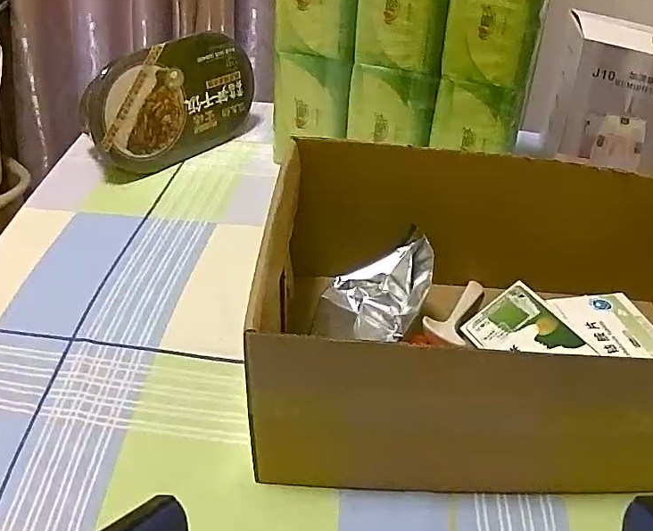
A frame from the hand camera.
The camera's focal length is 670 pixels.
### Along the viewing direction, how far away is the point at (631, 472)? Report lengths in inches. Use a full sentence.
The point at (631, 472) has a depth from the camera of 14.8 in.

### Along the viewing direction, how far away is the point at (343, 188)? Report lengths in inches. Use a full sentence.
The point at (343, 188) has a depth from the camera of 19.9 in.

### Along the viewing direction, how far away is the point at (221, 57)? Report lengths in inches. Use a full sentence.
The point at (221, 57) has a depth from the camera of 28.2 in.

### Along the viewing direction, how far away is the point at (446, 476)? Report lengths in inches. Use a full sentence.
The point at (446, 476) has a depth from the camera of 15.0 in.

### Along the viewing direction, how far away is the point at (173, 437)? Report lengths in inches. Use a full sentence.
The point at (173, 437) has a depth from the camera of 16.6 in.

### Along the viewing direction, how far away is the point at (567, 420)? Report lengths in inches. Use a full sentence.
The point at (567, 420) has a depth from the camera of 13.6 in.

